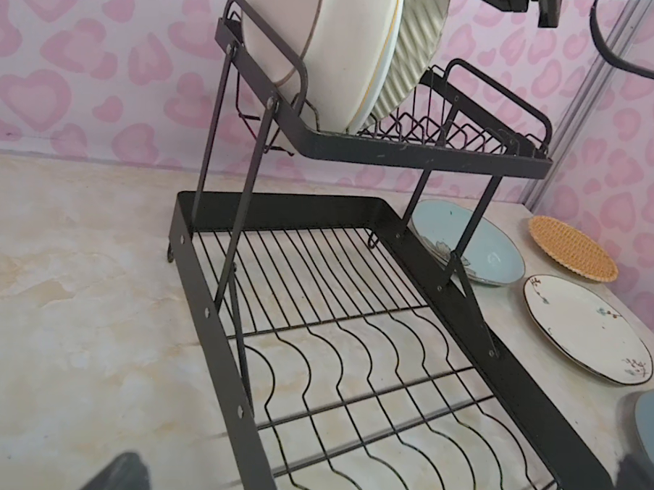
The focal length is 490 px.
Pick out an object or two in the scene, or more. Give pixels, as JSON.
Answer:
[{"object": "black wire dish rack", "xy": [376, 371]}]

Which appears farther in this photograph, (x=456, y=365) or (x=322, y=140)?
(x=456, y=365)

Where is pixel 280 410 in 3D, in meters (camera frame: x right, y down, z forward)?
(-0.038, 0.136, 0.453)

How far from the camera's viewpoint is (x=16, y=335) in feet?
1.425

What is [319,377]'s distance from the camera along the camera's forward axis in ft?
1.616

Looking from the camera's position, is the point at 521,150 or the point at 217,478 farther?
the point at 521,150

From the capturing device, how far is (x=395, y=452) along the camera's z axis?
453mm

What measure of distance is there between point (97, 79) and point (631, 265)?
2.993ft

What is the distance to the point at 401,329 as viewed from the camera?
1.906 ft

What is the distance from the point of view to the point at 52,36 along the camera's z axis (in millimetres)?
582

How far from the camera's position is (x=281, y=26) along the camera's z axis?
0.331 m

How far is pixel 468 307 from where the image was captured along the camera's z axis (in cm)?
53.8

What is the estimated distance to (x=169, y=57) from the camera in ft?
2.088

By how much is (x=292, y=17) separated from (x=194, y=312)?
273 millimetres

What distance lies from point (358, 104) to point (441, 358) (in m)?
0.352

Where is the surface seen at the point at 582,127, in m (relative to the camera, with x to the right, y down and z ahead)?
(0.531, -0.227, 0.939)

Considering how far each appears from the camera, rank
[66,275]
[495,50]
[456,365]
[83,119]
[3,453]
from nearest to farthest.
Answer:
[3,453]
[66,275]
[456,365]
[83,119]
[495,50]

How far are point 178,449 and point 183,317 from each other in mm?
129
